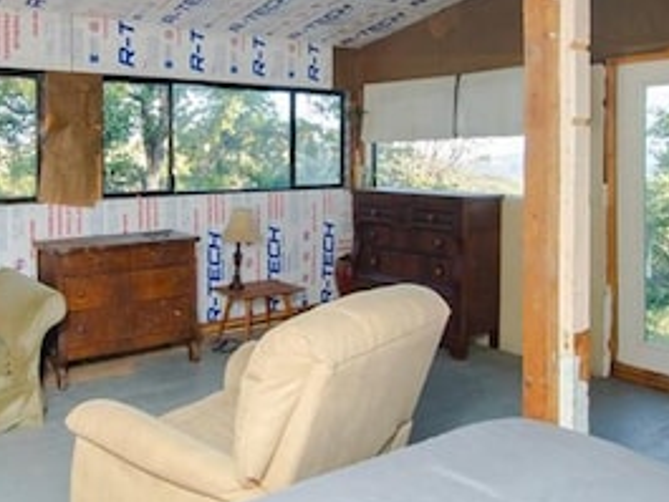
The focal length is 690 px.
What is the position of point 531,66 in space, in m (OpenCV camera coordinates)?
(0.75, -0.74, 2.86)

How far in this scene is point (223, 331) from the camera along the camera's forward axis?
4.99 m

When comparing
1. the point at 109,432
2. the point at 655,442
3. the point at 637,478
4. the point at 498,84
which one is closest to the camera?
the point at 637,478

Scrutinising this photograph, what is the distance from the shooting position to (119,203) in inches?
177

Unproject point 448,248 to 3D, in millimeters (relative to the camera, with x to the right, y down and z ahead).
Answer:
(703, -35, 4744)

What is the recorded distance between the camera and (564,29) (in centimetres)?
281

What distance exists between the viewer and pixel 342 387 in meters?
1.76

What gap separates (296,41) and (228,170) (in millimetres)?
1186

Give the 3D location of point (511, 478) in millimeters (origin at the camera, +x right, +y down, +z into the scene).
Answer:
(362, 482, 1608)

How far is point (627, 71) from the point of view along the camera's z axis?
14.0 ft

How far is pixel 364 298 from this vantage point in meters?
1.97

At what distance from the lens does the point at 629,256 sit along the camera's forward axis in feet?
14.4

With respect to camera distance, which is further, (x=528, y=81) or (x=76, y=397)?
(x=76, y=397)

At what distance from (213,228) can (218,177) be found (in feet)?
1.25

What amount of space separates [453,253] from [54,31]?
293cm

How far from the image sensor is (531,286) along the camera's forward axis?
293 cm

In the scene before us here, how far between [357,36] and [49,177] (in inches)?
107

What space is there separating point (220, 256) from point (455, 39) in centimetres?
232

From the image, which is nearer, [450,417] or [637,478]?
[637,478]

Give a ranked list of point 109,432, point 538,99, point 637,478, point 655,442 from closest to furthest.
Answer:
point 637,478, point 109,432, point 538,99, point 655,442

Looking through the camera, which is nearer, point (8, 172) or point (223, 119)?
point (8, 172)

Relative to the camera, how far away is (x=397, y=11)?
5.10m

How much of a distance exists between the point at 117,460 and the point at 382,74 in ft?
13.9
